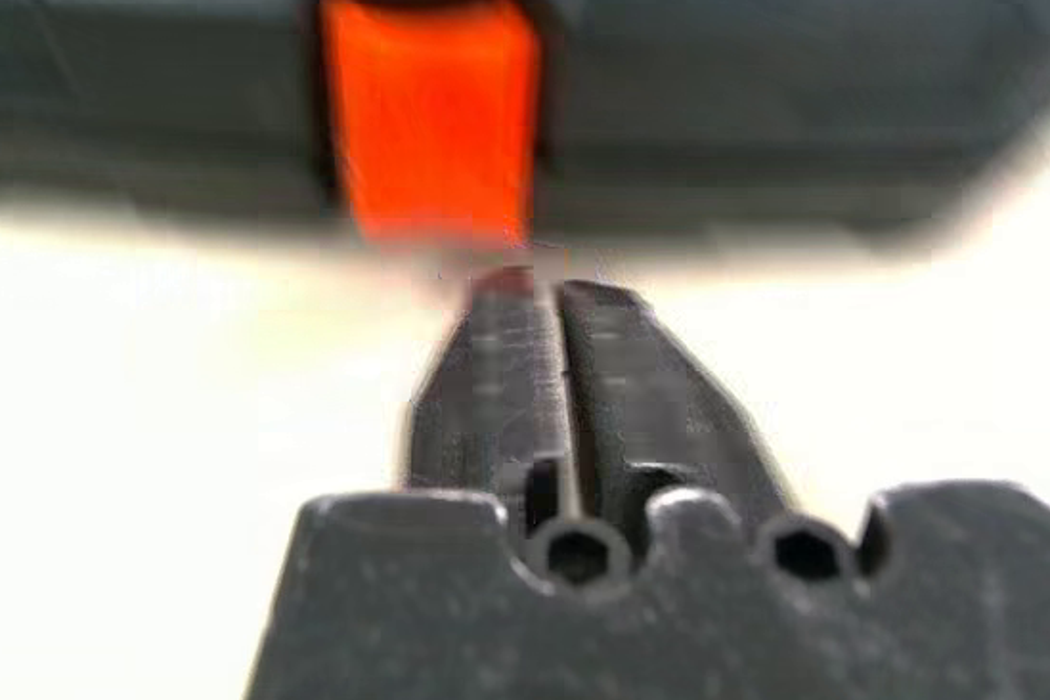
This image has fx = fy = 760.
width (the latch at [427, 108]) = 3.0 cm
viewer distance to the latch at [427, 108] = 10.7 cm
